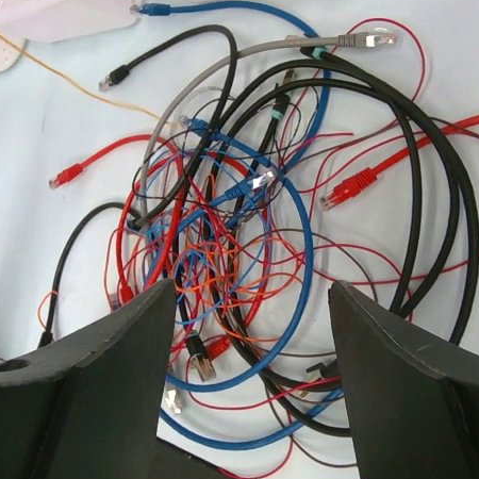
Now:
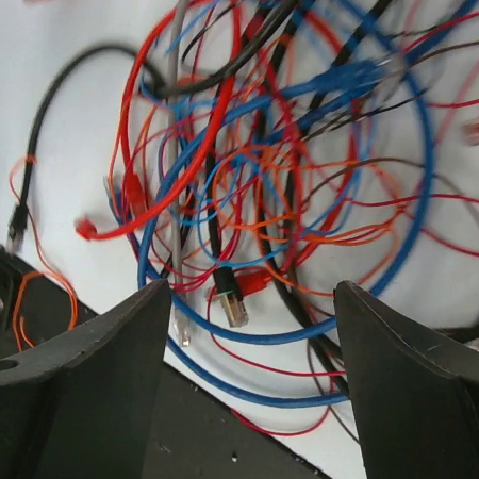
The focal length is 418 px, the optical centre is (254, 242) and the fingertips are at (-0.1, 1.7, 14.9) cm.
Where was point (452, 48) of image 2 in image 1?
[306, 158]
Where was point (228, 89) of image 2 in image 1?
[176, 209]
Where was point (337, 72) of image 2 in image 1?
[240, 184]
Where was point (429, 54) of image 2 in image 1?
[294, 164]
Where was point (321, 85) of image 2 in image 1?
[231, 194]
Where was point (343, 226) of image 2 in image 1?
[269, 285]
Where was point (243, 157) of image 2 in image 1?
[194, 252]
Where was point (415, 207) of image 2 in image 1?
[307, 257]
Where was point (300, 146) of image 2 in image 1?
[230, 237]
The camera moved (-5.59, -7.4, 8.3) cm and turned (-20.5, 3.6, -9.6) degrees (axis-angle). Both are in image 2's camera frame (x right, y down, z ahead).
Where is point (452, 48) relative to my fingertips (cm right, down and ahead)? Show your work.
Same point in image 1: (306, 158)
Lens distortion: small
Corrected for the turn = (306, 158) rotated by (20.5, -3.6, 9.6) degrees = (314, -6)
Shift in x = 314 - 452 = -138 px
Pixels from centre = 314 - 254 = 60 px
Depth = (focal length * move right - pixels from centre * move ahead) / shift = (418 * (-5.59) - 60 * 8.3) / (-138) = (-2336.62 - 498) / (-138) = -2834.62 / (-138) = 20.5 cm
Right of the camera ≈ 9.9 cm
Down from the camera ≈ -9.7 cm
From the fingertips = (right, down, depth) - fingertips = (9.9, -9.7, 20.5) - (-0.1, 1.7, 14.9) = (10.0, -11.4, 5.6) cm
If I closed now, would that point be between the fingertips? no
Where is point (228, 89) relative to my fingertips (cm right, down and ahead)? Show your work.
Same point in image 1: (176, 209)
Lens distortion: small
Corrected for the turn = (176, 209) rotated by (20.5, -3.6, 9.6) degrees = (159, 29)
Shift in x = 159 - 228 = -69 px
Pixels from centre = 159 - 254 = -95 px
Depth = (focal length * move right - pixels from centre * move ahead) / shift = (418 * (-5.59) - (-95) * 8.3) / (-69) = (-2336.62 - (-788.5)) / (-69) = -1548.12 / (-69) = 22.4 cm
Right of the camera = (x - centre x) * depth / focal length = (228 - 254) * 22.4 / 418 = -1.4 cm
Down from the camera = (y - centre y) * depth / focal length = (89 - 242) * 22.4 / 418 = -8.2 cm
From the fingertips = (right, down, depth) - fingertips = (-1.4, -8.2, 22.4) - (-0.1, 1.7, 14.9) = (-1.3, -9.9, 7.5) cm
If I closed now, would that point be between the fingertips? no
